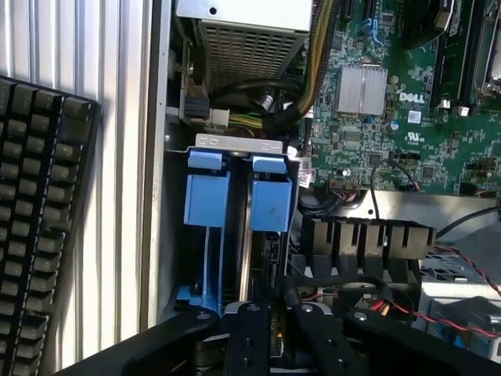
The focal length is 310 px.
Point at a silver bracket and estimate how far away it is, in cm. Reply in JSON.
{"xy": [236, 141], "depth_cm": 15.7}
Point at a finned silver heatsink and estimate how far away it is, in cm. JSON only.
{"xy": [362, 88], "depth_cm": 28.6}
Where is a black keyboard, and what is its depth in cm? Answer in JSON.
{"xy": [39, 220], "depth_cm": 27.7}
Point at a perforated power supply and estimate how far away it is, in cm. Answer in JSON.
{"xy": [243, 32], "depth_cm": 14.9}
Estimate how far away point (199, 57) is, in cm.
17.6
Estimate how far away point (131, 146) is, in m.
0.310
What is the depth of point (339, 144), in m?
0.302
